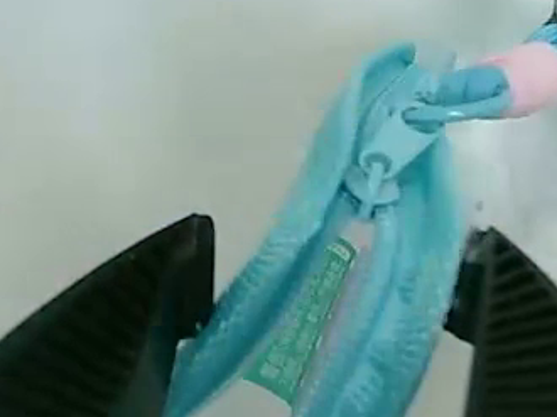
- Quick check: how far is the zip slider seen at x=375, y=156 from the surface at x=152, y=156?
A) 52.8 centimetres B) 26.7 centimetres
- B
- How far is the surface at x=95, y=63 located from the surface at x=166, y=211?
A) 18.8 centimetres B) 9.3 centimetres
- B
- How far does the zip slider seen at x=375, y=156 lie from the point of view of this shot?
A) 14.5 centimetres B) 7.4 centimetres C) 28.4 centimetres
- A
- Depth estimate for the surface at x=218, y=129, please.
A) 21.5 centimetres B) 37.0 centimetres C) 63.5 centimetres
- B
- Less than 91 centimetres from the camera: is that where the surface at x=95, y=63 is?
A) No B) Yes
- B
- Guess how far the surface at x=107, y=132 is from the lens.
A) 41.4 centimetres B) 25.9 centimetres C) 66.2 centimetres D) 16.2 centimetres
- A
- what depth is the surface at x=210, y=194 at
A) 37.9 centimetres B) 78.0 centimetres C) 8.9 centimetres D) 18.4 centimetres
- A
- How far is the surface at x=107, y=132 from the surface at x=210, y=194?
A) 14.6 centimetres B) 7.8 centimetres C) 27.4 centimetres
- B
